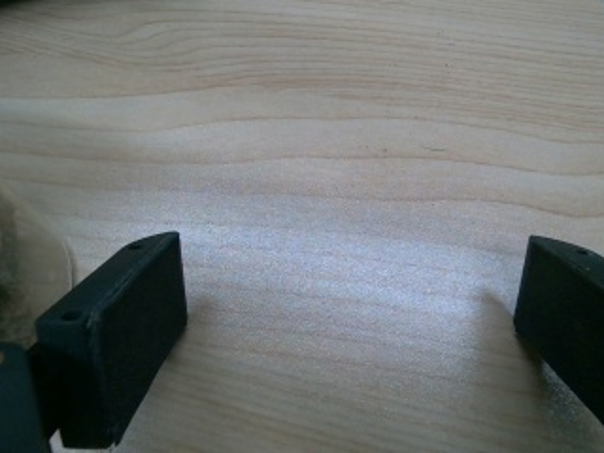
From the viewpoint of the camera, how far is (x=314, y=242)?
4.37 inches

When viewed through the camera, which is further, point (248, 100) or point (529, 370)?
point (248, 100)

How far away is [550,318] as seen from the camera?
0.247 ft

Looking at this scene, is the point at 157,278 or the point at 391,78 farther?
the point at 391,78

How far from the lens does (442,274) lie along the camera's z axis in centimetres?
10.6

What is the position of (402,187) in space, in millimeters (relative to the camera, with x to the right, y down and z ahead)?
(29, -11, 119)

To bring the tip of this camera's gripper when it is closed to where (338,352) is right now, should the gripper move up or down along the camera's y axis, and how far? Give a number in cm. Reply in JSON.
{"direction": "down", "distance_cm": 2.3}

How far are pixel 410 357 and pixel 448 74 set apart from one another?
0.098 m

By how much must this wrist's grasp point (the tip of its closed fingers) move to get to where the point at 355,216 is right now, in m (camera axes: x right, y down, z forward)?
(0.003, -0.009, 0.002)

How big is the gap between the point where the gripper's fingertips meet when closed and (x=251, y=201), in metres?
0.030

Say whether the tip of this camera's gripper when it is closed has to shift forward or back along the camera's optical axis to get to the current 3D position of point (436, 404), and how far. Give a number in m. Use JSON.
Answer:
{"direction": "back", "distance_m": 0.021}

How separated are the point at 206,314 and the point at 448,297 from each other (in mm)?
61

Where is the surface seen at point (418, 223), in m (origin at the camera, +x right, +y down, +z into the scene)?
(0.032, -0.001, 0.113)

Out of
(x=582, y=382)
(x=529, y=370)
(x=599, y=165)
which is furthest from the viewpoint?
(x=599, y=165)

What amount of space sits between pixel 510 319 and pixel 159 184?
102 mm

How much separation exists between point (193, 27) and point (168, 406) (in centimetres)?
13.2

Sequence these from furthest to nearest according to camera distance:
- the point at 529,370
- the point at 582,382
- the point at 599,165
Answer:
the point at 599,165 > the point at 529,370 > the point at 582,382

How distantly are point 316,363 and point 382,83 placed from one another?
95 millimetres

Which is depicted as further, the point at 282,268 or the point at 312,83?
the point at 312,83

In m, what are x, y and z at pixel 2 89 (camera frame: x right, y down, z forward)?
(-0.102, -0.047, 0.142)

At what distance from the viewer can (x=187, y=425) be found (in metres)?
0.090

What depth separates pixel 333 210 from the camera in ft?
0.379

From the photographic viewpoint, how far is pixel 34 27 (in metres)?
0.157

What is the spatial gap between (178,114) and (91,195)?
3.7 centimetres

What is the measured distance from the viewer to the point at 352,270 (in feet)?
0.350

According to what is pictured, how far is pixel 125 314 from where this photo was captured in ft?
0.214

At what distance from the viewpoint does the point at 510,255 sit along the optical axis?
0.107 m
